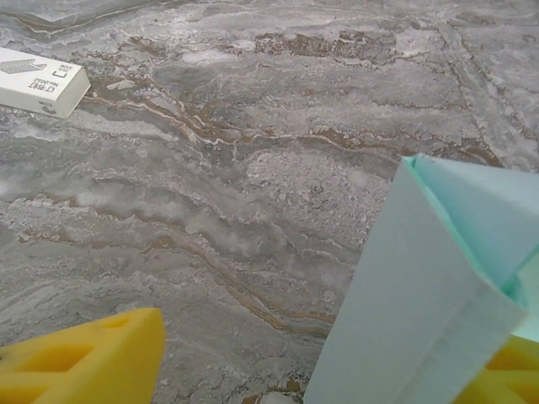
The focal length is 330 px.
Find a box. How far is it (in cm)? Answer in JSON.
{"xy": [40, 84], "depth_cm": 18.0}
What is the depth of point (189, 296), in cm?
14.8
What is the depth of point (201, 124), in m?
0.200
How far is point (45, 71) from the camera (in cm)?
18.5
